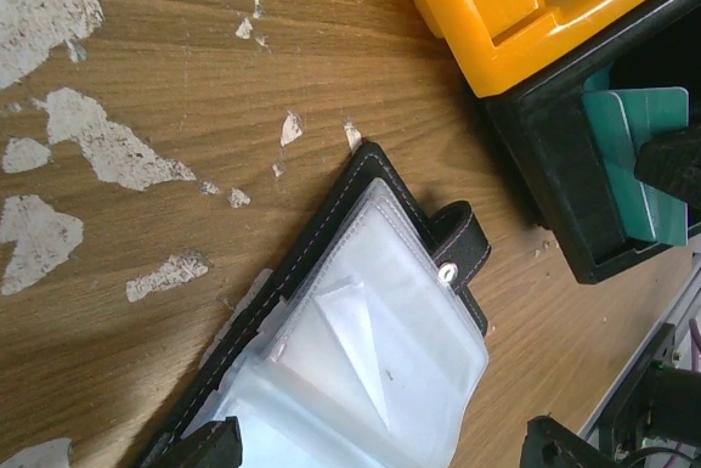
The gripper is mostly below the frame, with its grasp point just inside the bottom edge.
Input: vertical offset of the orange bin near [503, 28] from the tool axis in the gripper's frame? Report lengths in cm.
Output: 7.8 cm up
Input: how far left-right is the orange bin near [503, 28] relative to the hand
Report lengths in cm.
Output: 3.5 cm right
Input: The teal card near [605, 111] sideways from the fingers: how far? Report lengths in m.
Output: 0.081 m right
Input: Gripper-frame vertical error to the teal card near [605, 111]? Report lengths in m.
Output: 0.053 m up
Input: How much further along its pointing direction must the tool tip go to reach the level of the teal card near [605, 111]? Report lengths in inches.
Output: 4.2 in
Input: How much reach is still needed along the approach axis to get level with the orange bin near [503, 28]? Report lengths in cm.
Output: 7.9 cm
